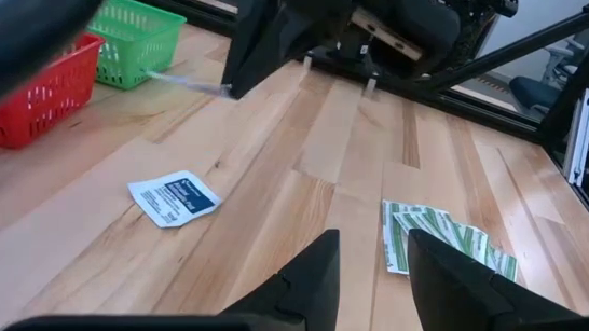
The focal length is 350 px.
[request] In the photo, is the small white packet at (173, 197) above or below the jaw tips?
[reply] above
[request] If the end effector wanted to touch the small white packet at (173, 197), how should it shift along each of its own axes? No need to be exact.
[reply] 13 cm left; 4 cm down; 14 cm forward
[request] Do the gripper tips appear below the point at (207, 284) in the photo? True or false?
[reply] false
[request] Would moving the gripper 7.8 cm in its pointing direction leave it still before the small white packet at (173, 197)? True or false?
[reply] true
